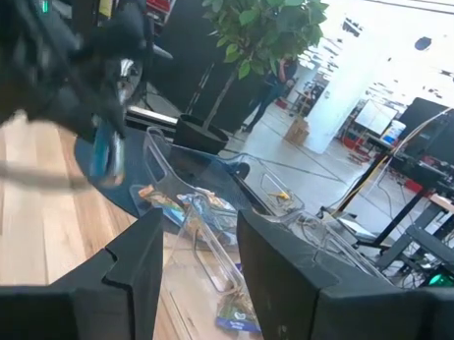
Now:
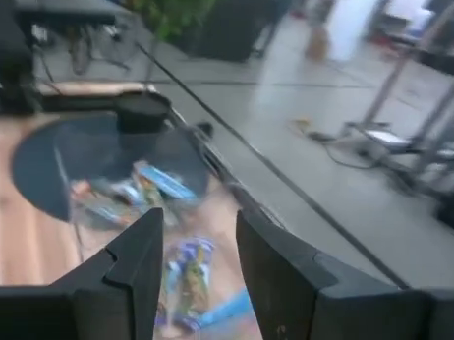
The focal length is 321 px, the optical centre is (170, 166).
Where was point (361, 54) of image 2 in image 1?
[332, 150]
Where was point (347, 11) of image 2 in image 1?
[328, 110]
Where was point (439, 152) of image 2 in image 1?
[404, 251]
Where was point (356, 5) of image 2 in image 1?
[336, 107]
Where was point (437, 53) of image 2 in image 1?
[407, 161]
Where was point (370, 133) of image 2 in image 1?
[342, 220]
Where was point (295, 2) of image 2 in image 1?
[282, 93]
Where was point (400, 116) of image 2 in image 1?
[366, 212]
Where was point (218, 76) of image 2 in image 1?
hidden
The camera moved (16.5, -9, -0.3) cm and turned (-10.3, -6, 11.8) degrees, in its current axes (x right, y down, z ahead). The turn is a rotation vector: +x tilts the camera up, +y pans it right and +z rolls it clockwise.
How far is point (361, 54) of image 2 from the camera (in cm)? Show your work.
In image 1: (332, 150)
Lens distortion: small
Without the rotation = (332, 150) rotated by (10.3, 6, -11.8) degrees = (370, 48)
Shift in x = 370 - 361 = 9 px, too small to triangulate
Depth: about 448.7 cm
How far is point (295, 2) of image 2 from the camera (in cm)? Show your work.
In image 1: (282, 93)
Lens distortion: small
Without the rotation = (282, 93) rotated by (10.3, 6, -11.8) degrees = (304, -4)
Shift in x = 304 - 295 = 9 px, too small to triangulate
Depth: about 487.1 cm
